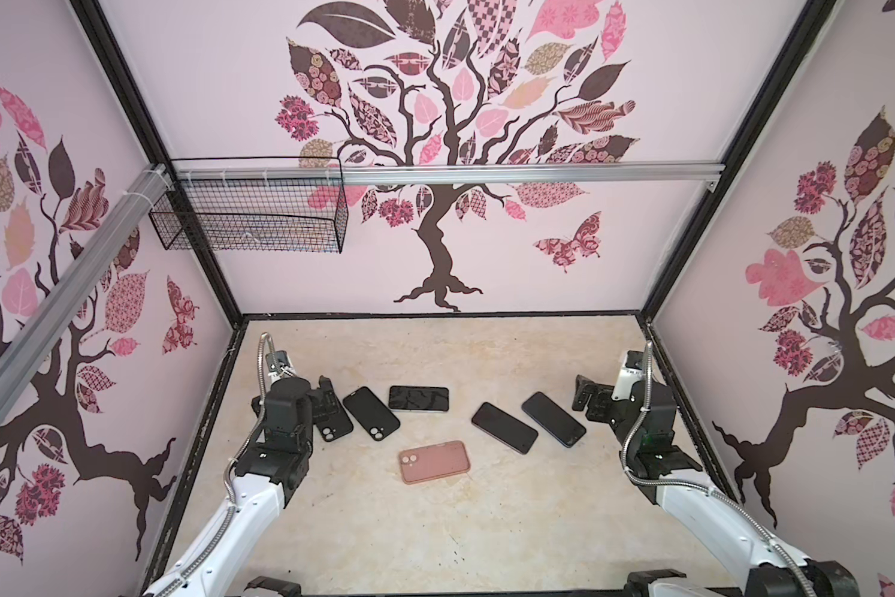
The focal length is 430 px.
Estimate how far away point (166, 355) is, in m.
0.951
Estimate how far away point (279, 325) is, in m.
1.254
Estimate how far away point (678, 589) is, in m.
0.611
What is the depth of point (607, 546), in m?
0.841
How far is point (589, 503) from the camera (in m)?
0.899
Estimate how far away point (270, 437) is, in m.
0.625
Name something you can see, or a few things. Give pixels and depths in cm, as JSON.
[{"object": "purple smartphone black screen", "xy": [514, 433], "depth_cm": 99.7}, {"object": "black phone case horizontal", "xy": [441, 398], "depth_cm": 106.0}, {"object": "black wire basket", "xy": [191, 213], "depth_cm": 97.5}, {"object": "black phone", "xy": [538, 406], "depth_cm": 103.6}]
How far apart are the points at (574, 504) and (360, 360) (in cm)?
61.0
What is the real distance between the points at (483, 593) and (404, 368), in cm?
54.6
